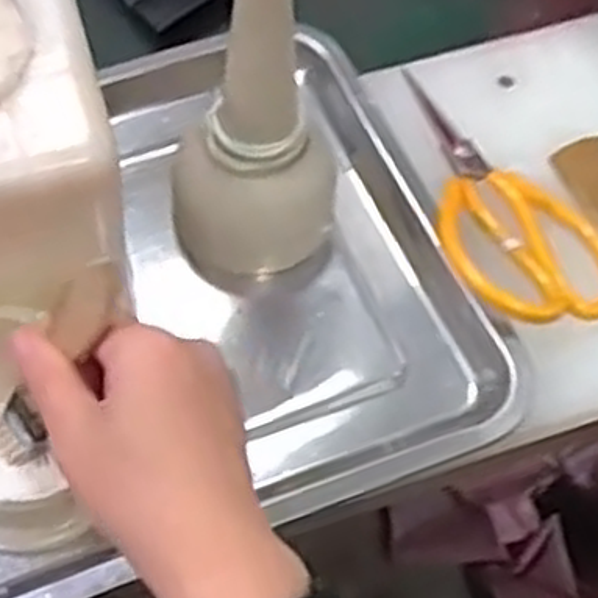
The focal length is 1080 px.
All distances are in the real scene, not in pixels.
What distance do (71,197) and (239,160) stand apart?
0.133m

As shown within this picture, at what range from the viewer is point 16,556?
506mm

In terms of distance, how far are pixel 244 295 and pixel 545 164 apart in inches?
7.67

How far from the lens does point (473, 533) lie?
3.993ft

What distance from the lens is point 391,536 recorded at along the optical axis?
1301 mm

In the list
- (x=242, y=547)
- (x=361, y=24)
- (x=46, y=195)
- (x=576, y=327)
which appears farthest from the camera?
(x=361, y=24)

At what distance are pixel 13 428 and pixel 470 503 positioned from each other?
85.2 cm

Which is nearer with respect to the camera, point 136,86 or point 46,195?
point 46,195

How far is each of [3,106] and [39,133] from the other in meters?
0.018

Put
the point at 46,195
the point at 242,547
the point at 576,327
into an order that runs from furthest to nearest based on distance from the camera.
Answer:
1. the point at 576,327
2. the point at 46,195
3. the point at 242,547

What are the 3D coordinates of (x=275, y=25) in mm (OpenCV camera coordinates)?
(-10, -120, 476)

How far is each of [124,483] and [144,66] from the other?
0.358 meters

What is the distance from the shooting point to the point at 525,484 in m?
1.182

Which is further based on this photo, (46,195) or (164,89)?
(164,89)

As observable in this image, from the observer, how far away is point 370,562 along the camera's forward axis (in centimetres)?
132.6

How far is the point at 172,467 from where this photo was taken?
1.129 ft

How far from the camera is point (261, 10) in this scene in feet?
1.540

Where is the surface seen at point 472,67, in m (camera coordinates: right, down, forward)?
(0.107, -0.144, 0.687)

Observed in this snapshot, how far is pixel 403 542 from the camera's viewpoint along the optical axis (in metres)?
1.267

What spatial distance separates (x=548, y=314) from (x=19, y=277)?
26.8 cm

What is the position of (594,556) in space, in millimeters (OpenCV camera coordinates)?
(301, 265, 1150)

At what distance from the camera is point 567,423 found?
0.584 m
